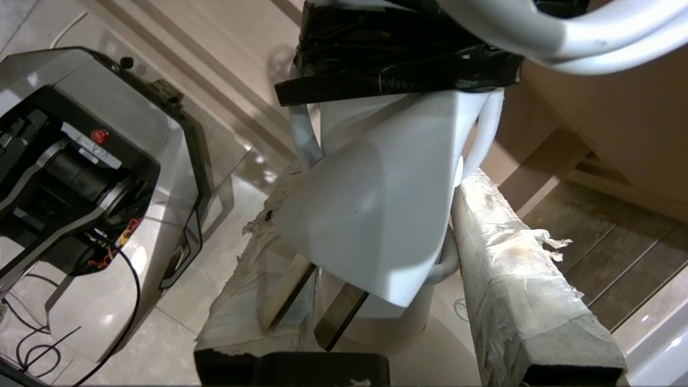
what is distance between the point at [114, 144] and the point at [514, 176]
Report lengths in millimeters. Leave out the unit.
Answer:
754
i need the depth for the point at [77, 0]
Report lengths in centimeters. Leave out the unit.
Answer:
85.2
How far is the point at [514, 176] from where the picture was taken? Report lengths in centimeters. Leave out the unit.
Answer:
75.1
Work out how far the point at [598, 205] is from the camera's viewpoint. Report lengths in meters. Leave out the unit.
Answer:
0.683
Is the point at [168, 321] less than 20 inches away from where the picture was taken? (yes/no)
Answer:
no
